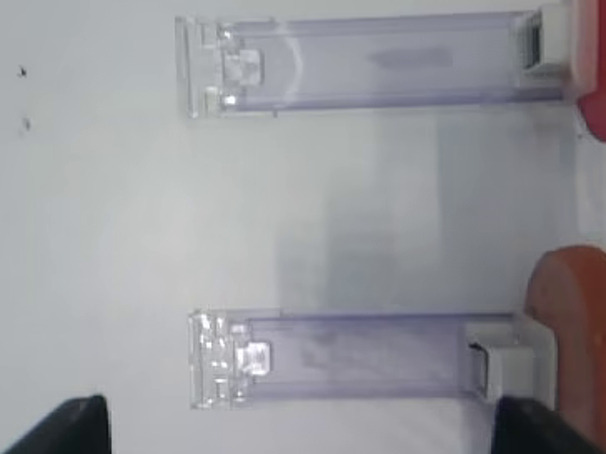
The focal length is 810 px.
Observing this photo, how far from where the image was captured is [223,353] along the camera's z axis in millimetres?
323

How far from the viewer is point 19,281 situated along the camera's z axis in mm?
325

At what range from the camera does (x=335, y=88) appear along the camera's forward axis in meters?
0.32

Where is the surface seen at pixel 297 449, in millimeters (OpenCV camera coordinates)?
(-2, 89, 325)

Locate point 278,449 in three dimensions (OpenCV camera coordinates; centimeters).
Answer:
(-1.0, 8.9, 32.6)

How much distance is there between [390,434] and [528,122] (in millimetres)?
134

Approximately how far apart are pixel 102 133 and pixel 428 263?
137 mm

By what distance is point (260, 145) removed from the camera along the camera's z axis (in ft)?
1.04

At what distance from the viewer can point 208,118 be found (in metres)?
0.32

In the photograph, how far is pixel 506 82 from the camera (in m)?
0.31

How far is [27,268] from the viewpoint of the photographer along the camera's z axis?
12.76 inches

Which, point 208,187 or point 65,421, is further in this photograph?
point 208,187

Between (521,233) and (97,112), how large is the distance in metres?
0.17

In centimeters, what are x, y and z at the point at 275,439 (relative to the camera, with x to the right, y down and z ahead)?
(-1.1, 8.5, 32.5)

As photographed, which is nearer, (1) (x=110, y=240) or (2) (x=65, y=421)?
(2) (x=65, y=421)

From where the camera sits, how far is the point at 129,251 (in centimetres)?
32.2

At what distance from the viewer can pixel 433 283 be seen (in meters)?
0.32

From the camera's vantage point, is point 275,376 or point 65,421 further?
point 275,376

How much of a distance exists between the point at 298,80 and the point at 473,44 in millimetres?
68

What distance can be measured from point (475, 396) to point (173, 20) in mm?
188

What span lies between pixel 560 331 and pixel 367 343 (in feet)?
0.28
